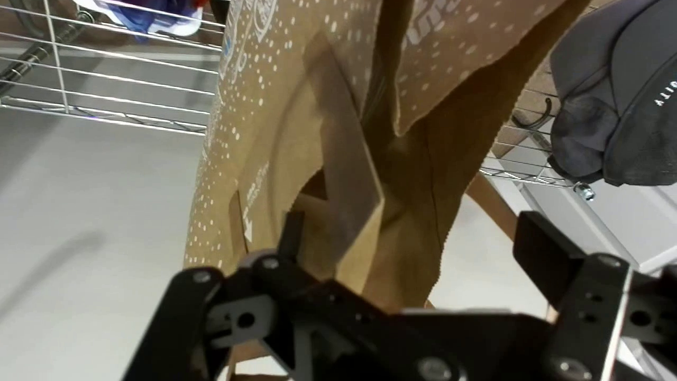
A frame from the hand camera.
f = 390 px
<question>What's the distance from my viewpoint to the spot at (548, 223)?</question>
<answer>143 mm.</answer>
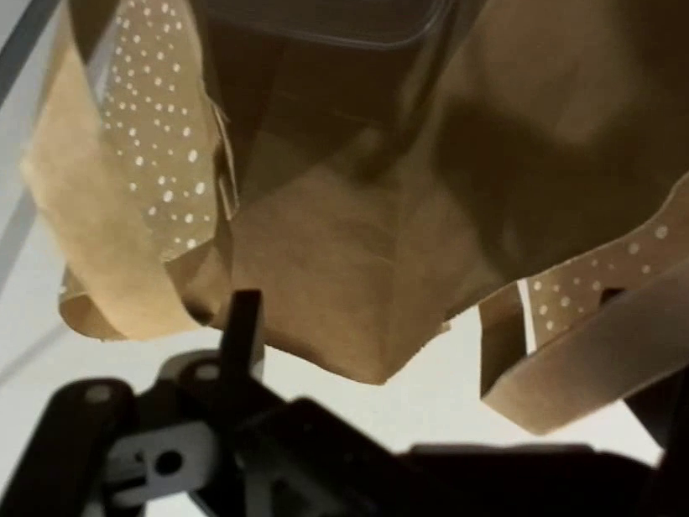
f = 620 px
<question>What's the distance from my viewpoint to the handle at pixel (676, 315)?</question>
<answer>132 mm.</answer>
